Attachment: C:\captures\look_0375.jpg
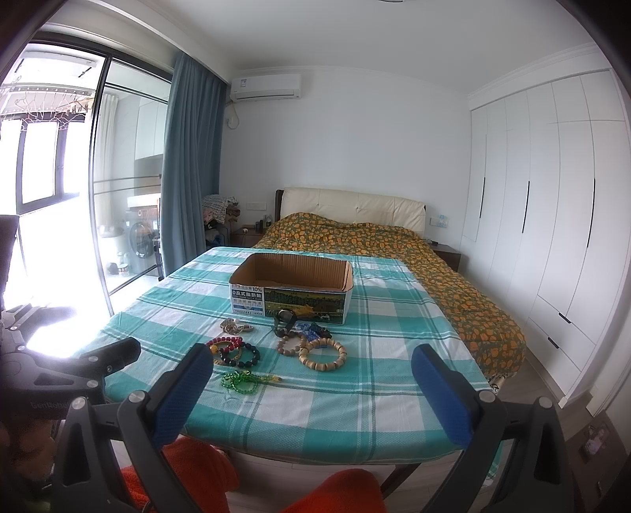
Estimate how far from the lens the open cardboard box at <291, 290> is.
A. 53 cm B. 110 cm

A

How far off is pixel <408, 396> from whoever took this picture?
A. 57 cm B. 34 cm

B

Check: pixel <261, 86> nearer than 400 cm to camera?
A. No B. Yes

B

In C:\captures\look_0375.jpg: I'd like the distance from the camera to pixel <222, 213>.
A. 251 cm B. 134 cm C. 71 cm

A

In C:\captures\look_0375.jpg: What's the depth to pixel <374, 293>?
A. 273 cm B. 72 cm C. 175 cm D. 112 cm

B

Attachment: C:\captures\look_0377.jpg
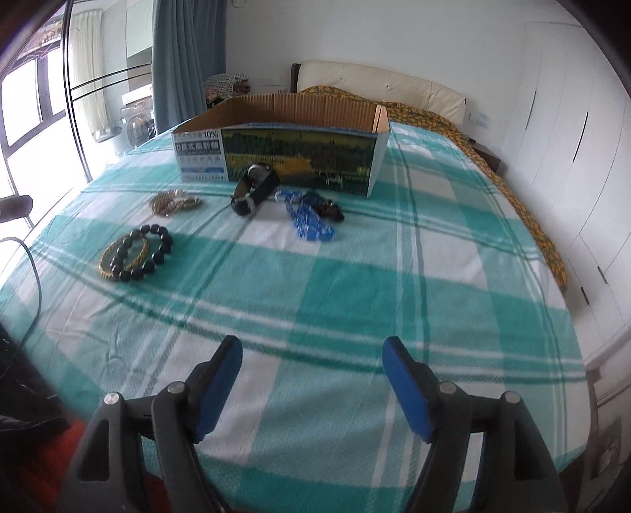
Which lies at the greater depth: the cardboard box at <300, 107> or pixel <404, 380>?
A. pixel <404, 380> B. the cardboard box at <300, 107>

B

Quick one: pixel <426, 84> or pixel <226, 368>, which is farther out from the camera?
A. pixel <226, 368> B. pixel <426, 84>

B

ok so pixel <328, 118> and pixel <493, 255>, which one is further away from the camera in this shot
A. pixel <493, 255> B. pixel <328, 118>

B

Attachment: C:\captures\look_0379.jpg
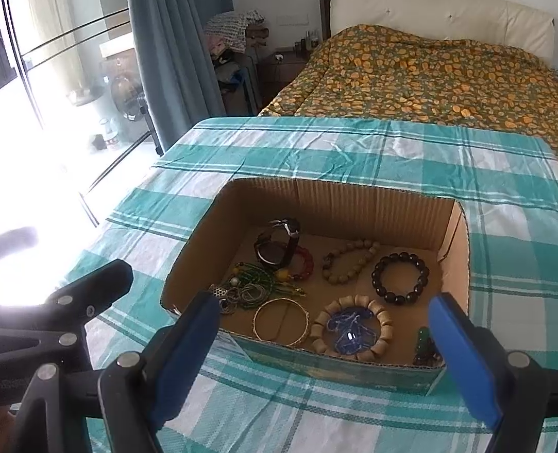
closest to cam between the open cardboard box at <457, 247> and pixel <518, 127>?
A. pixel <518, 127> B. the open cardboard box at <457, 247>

B

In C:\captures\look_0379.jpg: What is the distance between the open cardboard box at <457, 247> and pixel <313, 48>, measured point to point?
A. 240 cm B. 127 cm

A

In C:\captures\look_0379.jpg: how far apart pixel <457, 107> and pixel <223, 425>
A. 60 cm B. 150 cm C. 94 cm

B

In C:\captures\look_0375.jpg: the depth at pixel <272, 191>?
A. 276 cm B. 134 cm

A

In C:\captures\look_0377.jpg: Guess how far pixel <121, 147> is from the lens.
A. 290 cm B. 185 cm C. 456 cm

B

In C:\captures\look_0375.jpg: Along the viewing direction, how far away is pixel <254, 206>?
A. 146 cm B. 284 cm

B

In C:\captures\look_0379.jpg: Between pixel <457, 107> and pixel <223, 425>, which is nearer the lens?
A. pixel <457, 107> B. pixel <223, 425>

B

